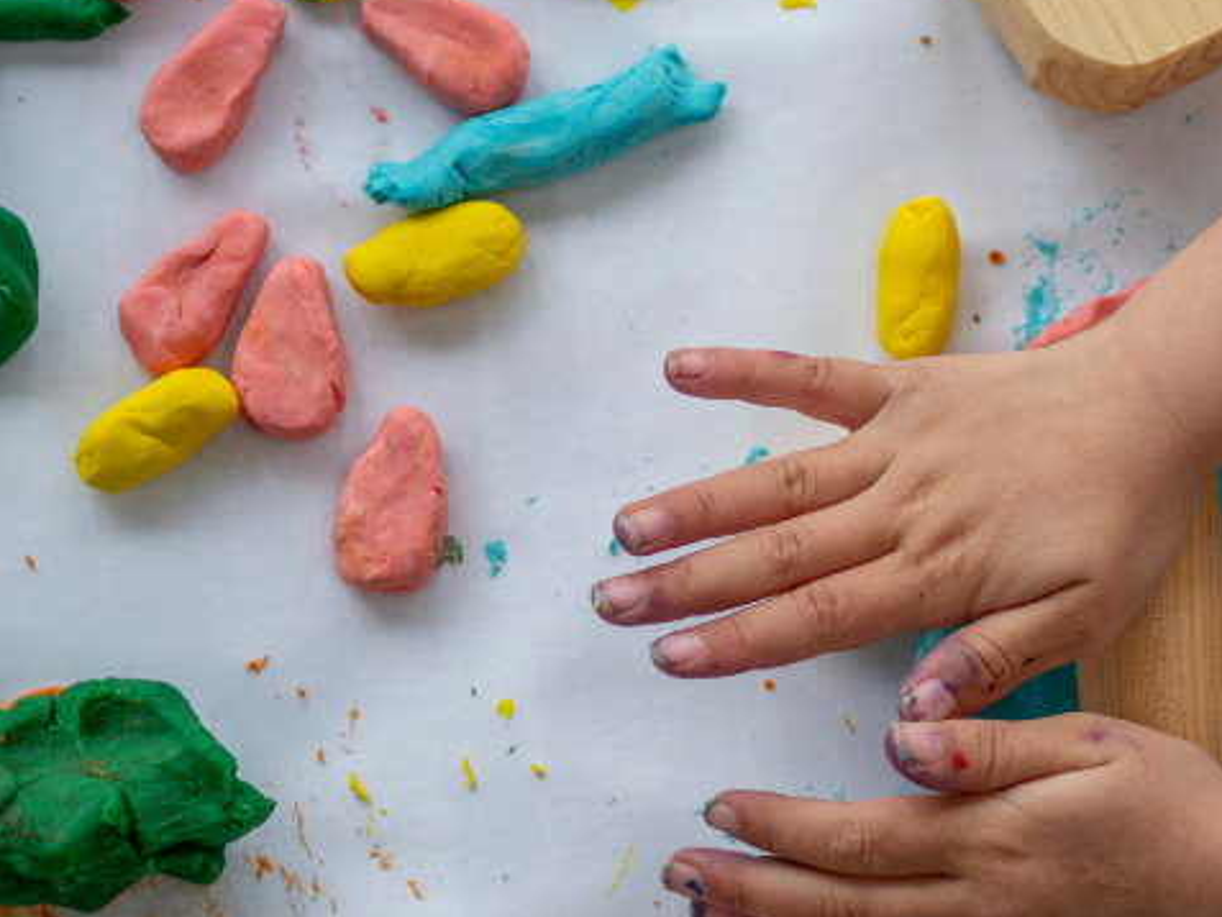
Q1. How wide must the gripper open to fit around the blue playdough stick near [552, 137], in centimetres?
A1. 1.9 cm

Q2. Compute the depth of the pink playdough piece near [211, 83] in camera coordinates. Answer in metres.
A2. 0.466 m

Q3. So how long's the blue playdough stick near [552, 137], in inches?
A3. 3.3 in

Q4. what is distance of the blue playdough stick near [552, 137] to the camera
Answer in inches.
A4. 18.2 in

